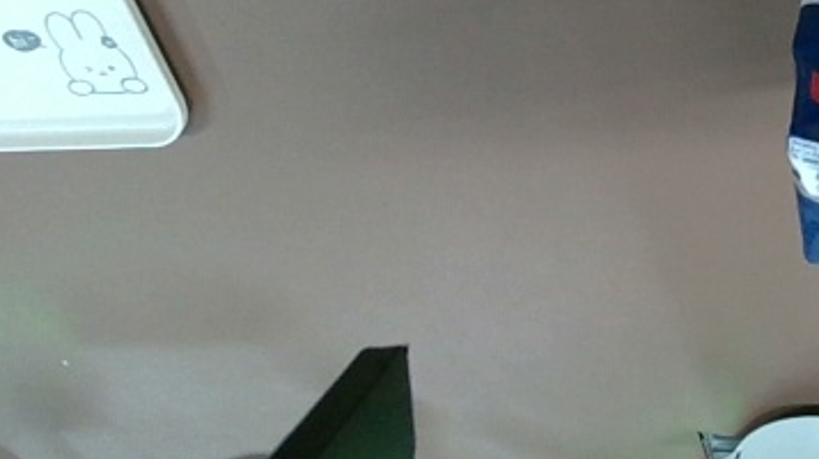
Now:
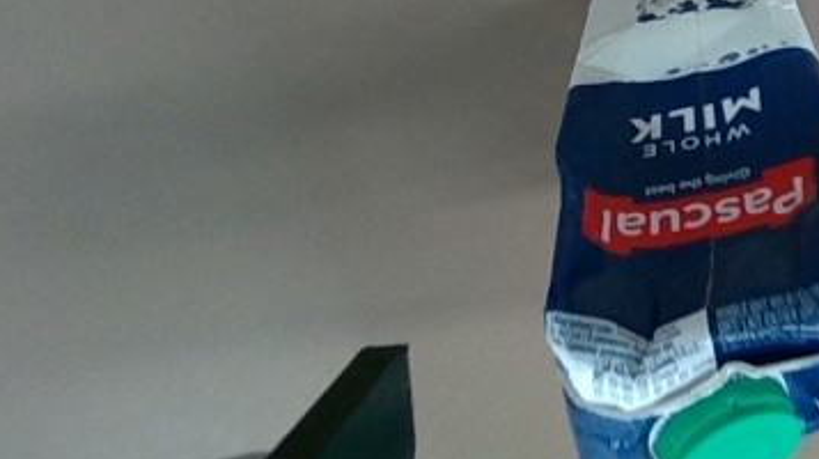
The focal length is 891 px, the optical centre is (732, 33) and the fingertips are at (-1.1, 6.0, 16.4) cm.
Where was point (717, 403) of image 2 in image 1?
out of view
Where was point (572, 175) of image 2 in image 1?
[803, 62]
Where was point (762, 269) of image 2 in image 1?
out of view
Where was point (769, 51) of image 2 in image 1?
out of view
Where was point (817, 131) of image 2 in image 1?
out of view
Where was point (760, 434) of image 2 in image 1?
out of view
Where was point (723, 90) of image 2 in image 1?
out of view
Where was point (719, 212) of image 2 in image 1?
out of view
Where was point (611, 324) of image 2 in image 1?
out of view
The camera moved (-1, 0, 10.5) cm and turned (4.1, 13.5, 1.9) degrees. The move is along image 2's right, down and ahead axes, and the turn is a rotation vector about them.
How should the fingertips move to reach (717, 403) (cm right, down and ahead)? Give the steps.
Same point in image 1: out of view, so can't triangulate
Depth ≈ 18.1 cm
Right of the camera = (x − centre x) × depth / focal length = (717 − 732) × 18.1 / 891 = -0.3 cm
Down from the camera = (y − centre y) × depth / focal length = (403 − 33) × 18.1 / 891 = 7.5 cm
Offset = (right, down, depth) − fingertips = (-0.3, 7.5, 18.1) − (-1.1, 6.0, 16.4) = (0.8, 1.5, 1.7) cm
Between the fingers? no
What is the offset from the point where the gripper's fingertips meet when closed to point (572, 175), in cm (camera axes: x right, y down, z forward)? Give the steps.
Same point in image 1: (803, 62)
Lens distortion: small
With the camera's turn undone = (803, 62) rotated by (-4.1, -13.5, -1.9) degrees = (594, 128)
Parallax in y = 128 − 175 = -47 px
Pixels from centre = 128 − 33 = 95 px
Depth = (focal length × move down − pixels from centre × move ahead) / parallax = (891 × 0 − 95 × 10.5) / (-47) = (0 − 997.5) / (-47) = -997.5 / (-47) = 21.2 cm
Right of the camera = (x − centre x) × depth / focal length = (572 − 732) × 21.2 / 891 = -3.8 cm
Down from the camera = (y − centre y) × depth / focal length = (175 − 33) × 21.2 / 891 = 3.4 cm
Offset = (right, down, depth) − fingertips = (-3.8, 3.4, 21.2) − (-1.1, 6.0, 16.4) = (-2.7, -2.6, 4.8) cm
Between the fingers? no
